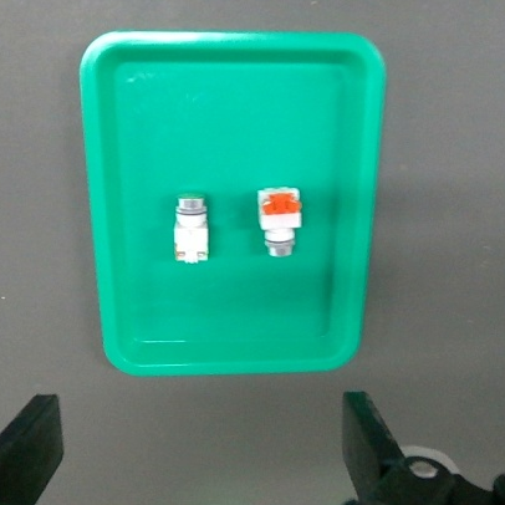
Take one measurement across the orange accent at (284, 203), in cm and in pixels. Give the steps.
Physical span ~ 3.4 cm
Opposite edges: (264, 203), (300, 203)
Apparent span = 300 - 264 = 36 px
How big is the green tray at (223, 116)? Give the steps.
Physical span ~ 33.0 cm
Opposite edges: (233, 32), (233, 372)
Apparent span = 372 - 32 = 340 px
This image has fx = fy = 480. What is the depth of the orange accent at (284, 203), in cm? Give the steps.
Depth = focal length * physical span / apparent span = 480 * 3.4 / 36 = 45.3 cm
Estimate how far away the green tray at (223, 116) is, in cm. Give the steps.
Depth = focal length * physical span / apparent span = 480 * 33.0 / 340 = 46.6 cm
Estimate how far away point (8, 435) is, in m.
0.125
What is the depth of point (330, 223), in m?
0.490
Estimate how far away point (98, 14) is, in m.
0.419
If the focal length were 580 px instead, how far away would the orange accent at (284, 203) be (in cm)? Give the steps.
Depth = focal length * physical span / apparent span = 580 * 3.4 / 36 = 54.8 cm
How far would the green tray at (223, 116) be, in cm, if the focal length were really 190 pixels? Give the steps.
Depth = focal length * physical span / apparent span = 190 * 33.0 / 340 = 18.4 cm
